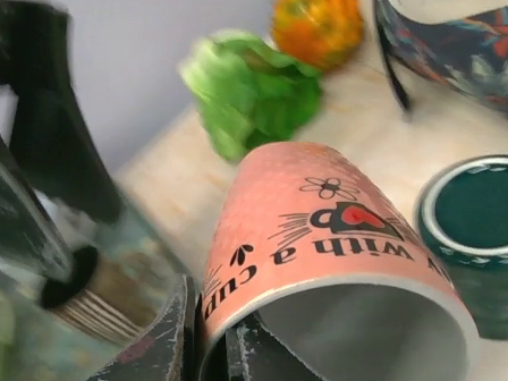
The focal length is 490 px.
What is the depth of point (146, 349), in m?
0.093
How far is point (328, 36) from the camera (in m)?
0.494
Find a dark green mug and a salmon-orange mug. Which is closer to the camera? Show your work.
Dark green mug: pixel (497, 203), depth ≈ 27.7 cm
Salmon-orange mug: pixel (322, 263), depth ≈ 10.4 cm
Compare the depths: 10.4 < 27.7
Closer: salmon-orange mug
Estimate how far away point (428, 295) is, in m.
0.104
